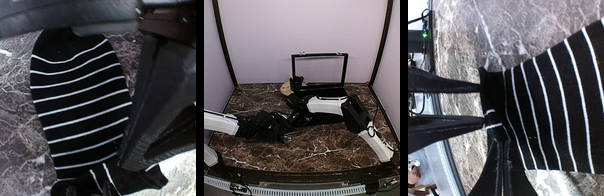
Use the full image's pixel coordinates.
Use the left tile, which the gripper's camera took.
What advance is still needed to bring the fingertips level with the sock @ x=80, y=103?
0.05 meters
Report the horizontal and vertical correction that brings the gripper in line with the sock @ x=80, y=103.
0.01 meters to the left, 0.04 meters up
